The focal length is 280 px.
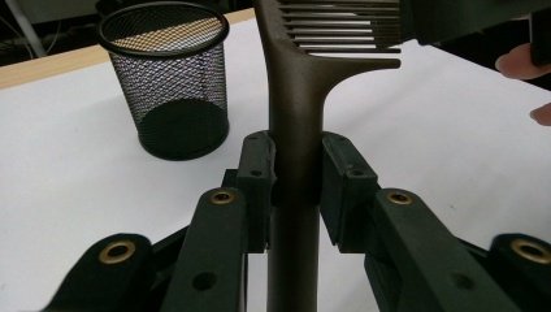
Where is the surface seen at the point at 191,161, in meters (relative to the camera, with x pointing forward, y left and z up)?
(0.243, 0.072, -0.005)

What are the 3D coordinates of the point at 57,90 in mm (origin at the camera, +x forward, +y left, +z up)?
(300, 234, 71)

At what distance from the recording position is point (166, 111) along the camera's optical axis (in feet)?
0.680

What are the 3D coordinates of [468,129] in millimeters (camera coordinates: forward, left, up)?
(300, -206, 29)

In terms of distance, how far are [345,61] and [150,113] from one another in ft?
0.554

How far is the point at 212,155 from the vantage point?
24.9 cm

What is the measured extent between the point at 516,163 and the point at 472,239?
11.8cm

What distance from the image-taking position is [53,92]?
0.971 ft

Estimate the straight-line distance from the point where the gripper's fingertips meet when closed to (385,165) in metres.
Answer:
0.169

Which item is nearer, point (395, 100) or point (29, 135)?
point (29, 135)

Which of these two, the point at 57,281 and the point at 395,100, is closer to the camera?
the point at 57,281

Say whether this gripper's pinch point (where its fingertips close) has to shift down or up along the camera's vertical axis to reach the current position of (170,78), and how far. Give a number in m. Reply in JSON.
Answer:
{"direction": "up", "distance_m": 0.053}

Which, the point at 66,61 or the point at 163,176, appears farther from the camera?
the point at 66,61

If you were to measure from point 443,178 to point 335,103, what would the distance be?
132 mm

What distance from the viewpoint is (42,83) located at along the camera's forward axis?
1.003 feet

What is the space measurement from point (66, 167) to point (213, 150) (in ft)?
0.392

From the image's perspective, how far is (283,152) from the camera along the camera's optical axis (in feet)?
0.290

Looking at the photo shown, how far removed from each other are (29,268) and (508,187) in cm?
36.8

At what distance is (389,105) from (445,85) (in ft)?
0.335

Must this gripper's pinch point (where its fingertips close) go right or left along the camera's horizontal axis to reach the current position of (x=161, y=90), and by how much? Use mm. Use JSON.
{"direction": "left", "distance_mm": 88}

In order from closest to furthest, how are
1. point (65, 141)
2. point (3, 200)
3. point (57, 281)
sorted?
point (57, 281)
point (3, 200)
point (65, 141)

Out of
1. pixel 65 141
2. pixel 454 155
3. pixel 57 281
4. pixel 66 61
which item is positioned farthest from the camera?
pixel 66 61

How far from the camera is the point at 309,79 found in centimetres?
8.5

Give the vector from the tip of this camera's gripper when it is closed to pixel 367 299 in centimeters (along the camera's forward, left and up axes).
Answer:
(6.3, -4.7, -8.7)

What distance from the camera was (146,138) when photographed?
0.235 m

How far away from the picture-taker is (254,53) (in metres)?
0.380

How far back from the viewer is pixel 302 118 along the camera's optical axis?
0.087m
